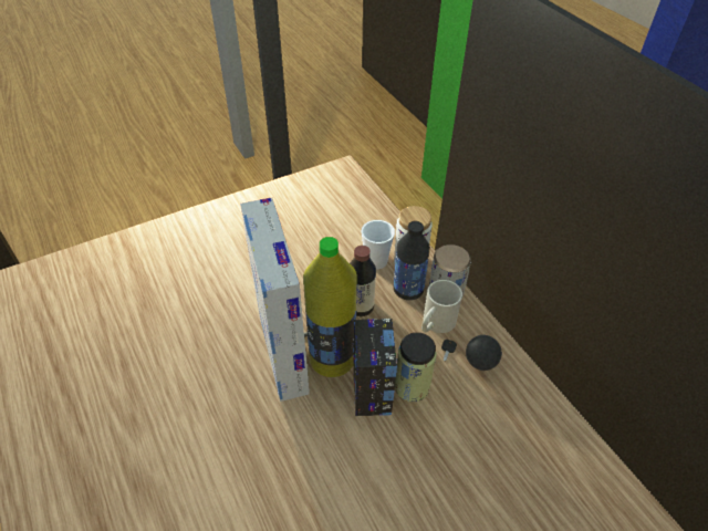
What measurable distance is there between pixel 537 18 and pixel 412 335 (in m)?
0.766

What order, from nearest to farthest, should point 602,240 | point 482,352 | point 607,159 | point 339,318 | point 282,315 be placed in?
point 282,315 → point 339,318 → point 482,352 → point 607,159 → point 602,240

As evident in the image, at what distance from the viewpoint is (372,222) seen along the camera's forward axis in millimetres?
1278

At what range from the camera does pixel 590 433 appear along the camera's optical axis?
3.444 ft

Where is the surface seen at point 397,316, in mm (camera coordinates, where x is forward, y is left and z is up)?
(1219, -89, -104)

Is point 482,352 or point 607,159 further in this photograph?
point 607,159

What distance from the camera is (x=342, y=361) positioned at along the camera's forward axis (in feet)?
3.575

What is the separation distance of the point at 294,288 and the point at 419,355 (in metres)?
0.258

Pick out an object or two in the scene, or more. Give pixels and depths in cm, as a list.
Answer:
- mug (439, 313): 114.9 cm
- jar (415, 366): 100.3 cm
- bottle (412, 262): 116.4 cm
- cup (378, 235): 130.2 cm

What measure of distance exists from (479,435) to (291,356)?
356mm

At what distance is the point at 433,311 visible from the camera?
1.135m

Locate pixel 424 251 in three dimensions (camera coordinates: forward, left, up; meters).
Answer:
(1.157, -0.135, 0.027)

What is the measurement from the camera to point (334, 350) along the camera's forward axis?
3.466 ft

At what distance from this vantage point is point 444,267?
116.4 cm

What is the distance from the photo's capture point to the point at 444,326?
117.7 centimetres

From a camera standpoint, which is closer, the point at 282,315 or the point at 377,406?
the point at 282,315

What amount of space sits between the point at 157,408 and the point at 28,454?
0.217 metres

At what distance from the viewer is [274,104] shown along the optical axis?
90.70 inches
